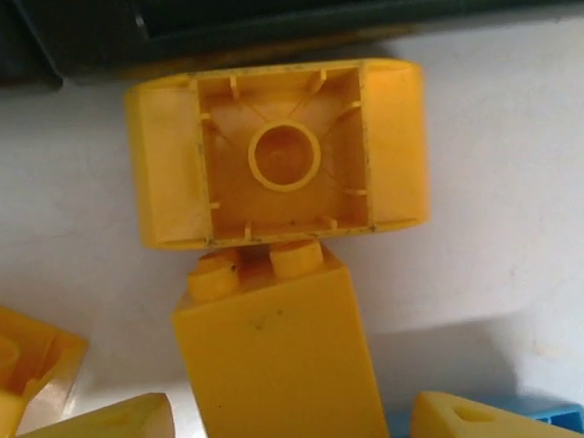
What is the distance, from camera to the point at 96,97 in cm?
10.4

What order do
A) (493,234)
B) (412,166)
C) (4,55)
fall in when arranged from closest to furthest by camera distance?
1. (4,55)
2. (412,166)
3. (493,234)

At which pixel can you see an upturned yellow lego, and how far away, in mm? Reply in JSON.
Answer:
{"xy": [278, 154], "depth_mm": 93}

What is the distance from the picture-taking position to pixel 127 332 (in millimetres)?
109

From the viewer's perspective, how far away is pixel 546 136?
113 millimetres

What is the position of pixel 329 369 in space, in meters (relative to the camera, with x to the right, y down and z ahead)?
(0.007, 0.027, 0.082)

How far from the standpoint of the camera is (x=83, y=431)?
0.073 metres

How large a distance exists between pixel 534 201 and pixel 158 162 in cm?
8.8

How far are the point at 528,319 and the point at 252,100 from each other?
0.282ft

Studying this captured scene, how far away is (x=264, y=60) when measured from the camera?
0.087 meters

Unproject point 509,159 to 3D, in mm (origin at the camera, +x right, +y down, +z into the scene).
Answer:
(51, -14, 112)

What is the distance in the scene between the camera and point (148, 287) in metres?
0.109

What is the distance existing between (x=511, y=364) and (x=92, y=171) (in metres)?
0.112

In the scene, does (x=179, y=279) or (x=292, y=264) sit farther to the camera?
(x=179, y=279)

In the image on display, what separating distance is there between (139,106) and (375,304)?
6.9 cm

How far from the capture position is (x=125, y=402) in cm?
8.5

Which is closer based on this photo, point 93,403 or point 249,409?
point 249,409

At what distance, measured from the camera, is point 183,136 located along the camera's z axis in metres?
0.086
